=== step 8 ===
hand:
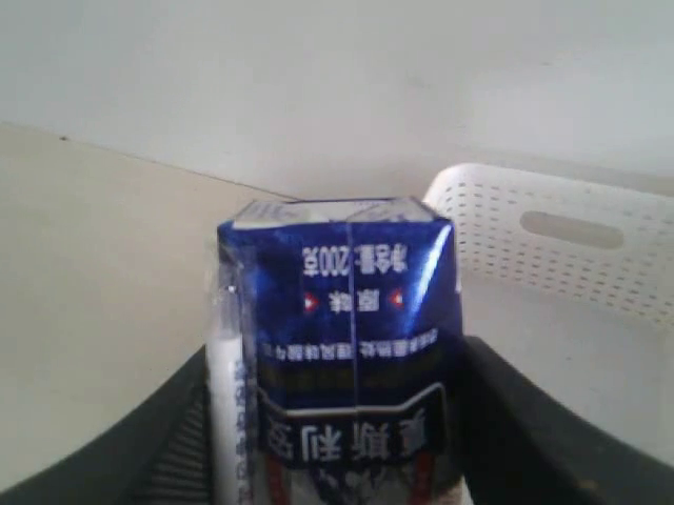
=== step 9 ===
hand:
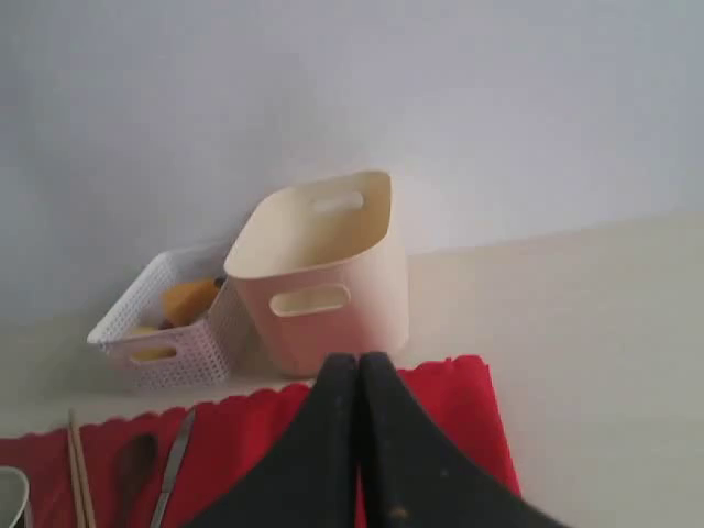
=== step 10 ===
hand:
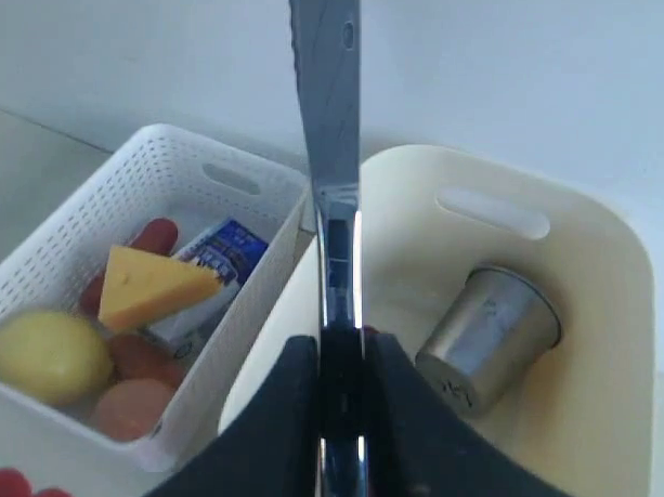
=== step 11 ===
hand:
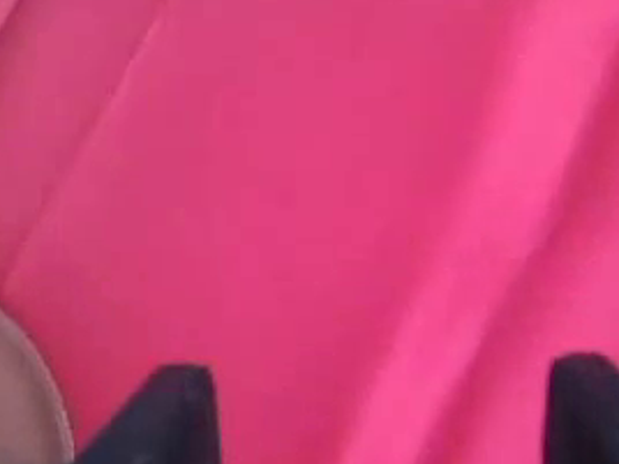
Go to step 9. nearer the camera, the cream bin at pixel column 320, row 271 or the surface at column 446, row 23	The cream bin at pixel column 320, row 271.
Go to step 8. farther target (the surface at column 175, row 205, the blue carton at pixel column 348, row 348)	The surface at column 175, row 205.
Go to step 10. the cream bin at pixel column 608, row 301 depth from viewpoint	32 centimeters.
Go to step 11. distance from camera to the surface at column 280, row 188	37 centimeters.
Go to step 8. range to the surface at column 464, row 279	34 centimeters.
